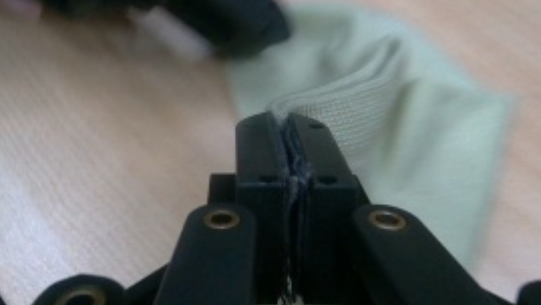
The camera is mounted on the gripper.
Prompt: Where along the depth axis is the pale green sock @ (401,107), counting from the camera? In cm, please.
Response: 15.0 cm

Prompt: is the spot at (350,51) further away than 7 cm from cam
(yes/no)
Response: Yes

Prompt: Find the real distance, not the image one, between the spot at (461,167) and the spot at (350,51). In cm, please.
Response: 5.4 cm

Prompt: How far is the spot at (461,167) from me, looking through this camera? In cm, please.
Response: 14.9 cm

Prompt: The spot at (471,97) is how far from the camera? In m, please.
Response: 0.159 m

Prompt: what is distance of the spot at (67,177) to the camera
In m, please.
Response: 0.140 m

